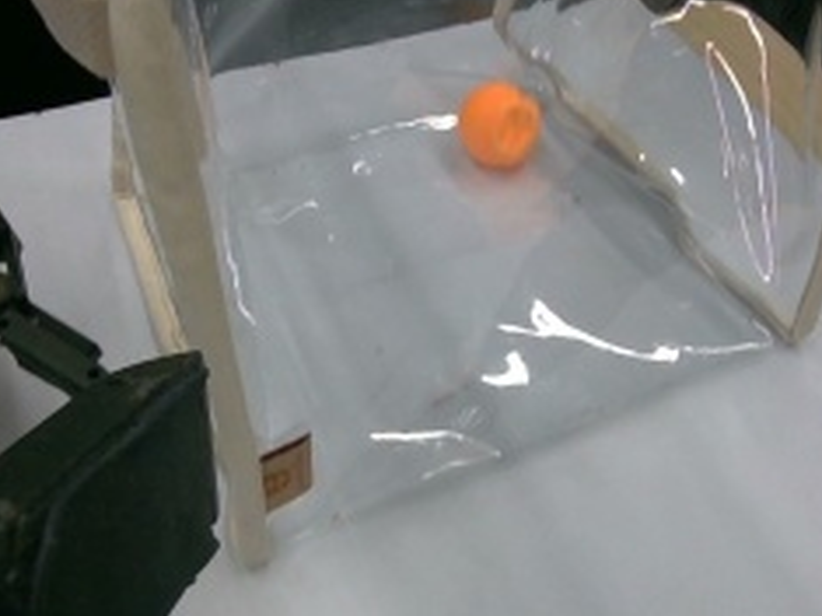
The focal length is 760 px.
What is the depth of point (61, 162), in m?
0.376
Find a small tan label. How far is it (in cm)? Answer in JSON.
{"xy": [288, 460], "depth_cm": 22.9}
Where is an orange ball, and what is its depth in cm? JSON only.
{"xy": [501, 124], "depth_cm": 37.7}
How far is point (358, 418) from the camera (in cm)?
30.1
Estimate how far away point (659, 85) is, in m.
0.426
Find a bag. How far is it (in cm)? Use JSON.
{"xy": [442, 288], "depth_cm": 34.3}
